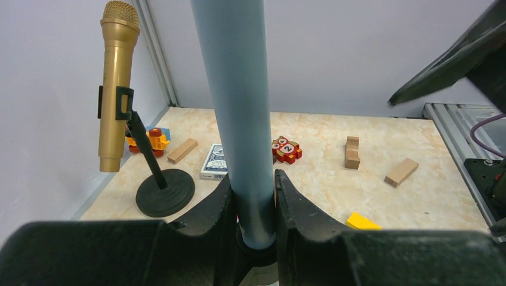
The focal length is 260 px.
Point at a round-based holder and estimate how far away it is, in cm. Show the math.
Pixel: (160, 202)
Opposite edges: (138, 206), (192, 180)
Apparent span = sqrt((192 - 138)**2 + (206 - 180)**2) = 60 px
Physical span ~ 10.9 cm
Depth = focal length * physical span / apparent span = 260 * 10.9 / 60 = 47.2 cm
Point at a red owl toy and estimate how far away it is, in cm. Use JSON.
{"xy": [287, 151], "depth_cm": 55.2}
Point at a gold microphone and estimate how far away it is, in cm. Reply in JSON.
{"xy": [120, 20], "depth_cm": 33.4}
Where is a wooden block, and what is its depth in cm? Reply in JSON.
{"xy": [404, 169], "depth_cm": 49.6}
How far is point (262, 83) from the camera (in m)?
0.080
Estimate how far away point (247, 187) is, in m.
0.104
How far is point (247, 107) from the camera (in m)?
0.081
